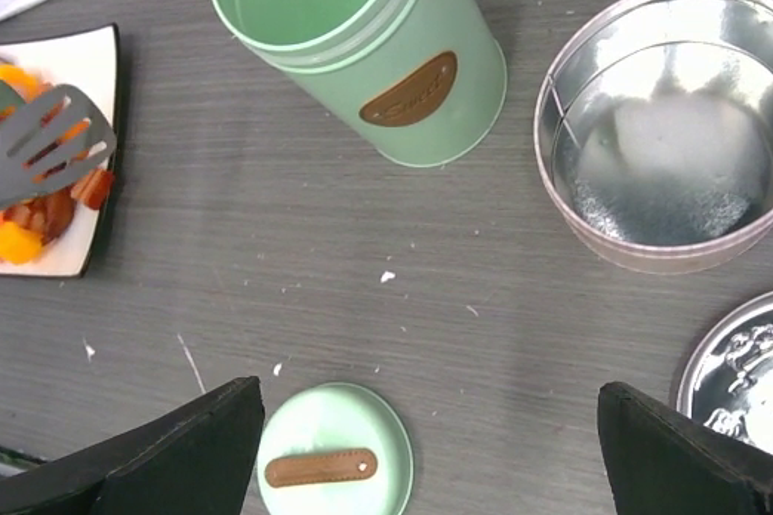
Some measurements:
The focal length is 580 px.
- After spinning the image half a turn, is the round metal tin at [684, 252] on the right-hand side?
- no
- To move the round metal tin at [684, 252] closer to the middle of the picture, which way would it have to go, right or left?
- left
